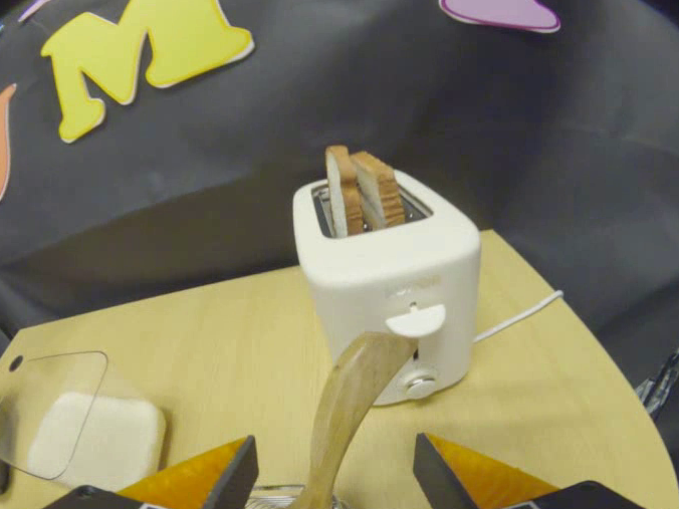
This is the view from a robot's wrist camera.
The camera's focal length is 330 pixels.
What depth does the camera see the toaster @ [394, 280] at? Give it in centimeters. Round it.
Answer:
The camera is 18 cm from the toaster @ [394, 280].
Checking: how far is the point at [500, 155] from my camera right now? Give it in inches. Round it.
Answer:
Roughly 14 in.
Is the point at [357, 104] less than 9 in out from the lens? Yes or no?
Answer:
No
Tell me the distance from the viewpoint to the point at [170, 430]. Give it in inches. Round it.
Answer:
10 in from the camera.
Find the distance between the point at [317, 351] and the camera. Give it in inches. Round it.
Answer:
13 in, roughly.
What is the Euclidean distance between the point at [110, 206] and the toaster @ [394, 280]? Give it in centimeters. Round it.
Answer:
Straight line: 44 cm.
